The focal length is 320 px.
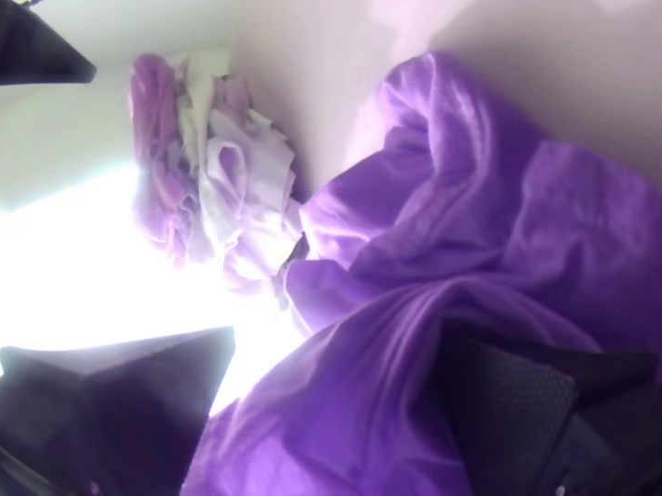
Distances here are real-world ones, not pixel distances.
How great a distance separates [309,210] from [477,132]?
0.107m

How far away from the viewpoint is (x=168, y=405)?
6.3 cm

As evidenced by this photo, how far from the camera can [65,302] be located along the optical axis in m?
0.527

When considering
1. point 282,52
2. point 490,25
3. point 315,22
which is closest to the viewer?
point 490,25

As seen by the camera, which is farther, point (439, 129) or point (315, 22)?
point (315, 22)

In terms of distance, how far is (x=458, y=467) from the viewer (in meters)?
0.070

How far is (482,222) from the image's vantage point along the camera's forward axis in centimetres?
10.3

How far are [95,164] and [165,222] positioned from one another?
69.3cm

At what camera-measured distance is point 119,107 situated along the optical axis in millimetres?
671

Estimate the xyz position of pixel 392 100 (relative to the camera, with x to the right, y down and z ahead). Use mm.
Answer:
(30, -72, 141)

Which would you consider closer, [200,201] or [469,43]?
[469,43]

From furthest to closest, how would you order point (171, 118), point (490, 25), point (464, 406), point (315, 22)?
1. point (171, 118)
2. point (315, 22)
3. point (490, 25)
4. point (464, 406)

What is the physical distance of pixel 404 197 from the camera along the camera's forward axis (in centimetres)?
14.7

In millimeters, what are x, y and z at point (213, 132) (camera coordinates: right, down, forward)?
(-127, -126, 313)

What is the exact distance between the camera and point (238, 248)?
345 millimetres

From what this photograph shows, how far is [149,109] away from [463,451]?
0.465 metres

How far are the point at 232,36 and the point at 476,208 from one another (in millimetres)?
444

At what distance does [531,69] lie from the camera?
0.101 metres

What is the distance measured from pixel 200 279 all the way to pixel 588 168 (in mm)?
394

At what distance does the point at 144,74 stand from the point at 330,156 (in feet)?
1.073

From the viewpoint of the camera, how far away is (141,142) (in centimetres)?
34.3

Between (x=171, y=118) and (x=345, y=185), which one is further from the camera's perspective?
(x=171, y=118)

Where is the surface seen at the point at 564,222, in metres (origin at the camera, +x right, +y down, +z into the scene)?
(0.072, -0.008, 0.078)
